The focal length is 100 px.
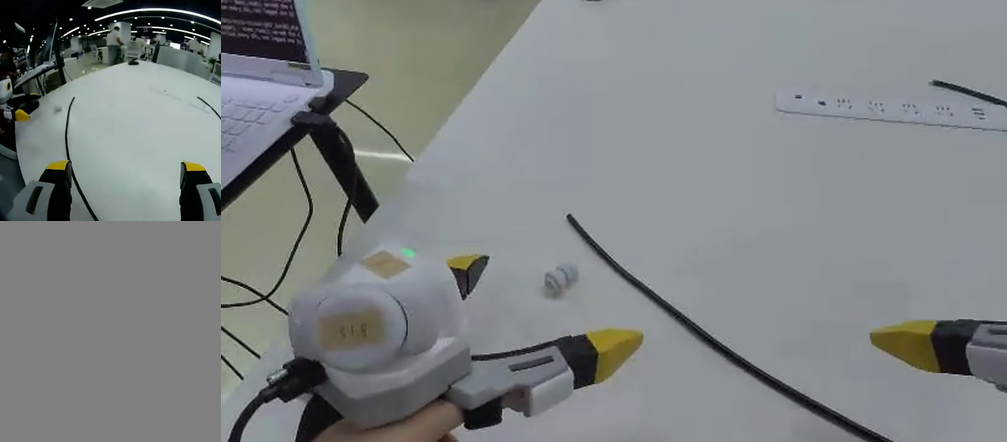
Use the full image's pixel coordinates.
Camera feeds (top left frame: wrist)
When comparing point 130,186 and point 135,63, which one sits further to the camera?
point 135,63

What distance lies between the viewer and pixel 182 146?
19.7 cm

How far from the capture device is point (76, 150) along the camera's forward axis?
226 millimetres

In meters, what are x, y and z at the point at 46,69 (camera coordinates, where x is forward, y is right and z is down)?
(0.458, -0.363, -0.227)

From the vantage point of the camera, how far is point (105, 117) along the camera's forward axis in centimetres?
31.3

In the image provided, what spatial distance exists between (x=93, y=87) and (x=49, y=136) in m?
0.321

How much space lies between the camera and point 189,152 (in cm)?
17.9

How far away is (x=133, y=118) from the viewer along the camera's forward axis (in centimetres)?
29.8

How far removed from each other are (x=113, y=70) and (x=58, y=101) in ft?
1.495

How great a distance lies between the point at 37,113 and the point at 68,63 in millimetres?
1646

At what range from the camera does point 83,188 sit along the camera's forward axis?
0.152 metres

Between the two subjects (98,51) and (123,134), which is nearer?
(123,134)

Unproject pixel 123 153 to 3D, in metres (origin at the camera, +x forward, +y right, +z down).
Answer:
(0.210, 0.028, 0.095)

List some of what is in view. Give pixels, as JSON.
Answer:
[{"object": "cable", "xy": [66, 139]}]

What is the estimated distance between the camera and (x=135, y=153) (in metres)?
0.207

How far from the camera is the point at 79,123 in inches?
11.89

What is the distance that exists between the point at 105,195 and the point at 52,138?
211 millimetres

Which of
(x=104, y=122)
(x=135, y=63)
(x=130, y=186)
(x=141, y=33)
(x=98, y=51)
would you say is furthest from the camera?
(x=98, y=51)
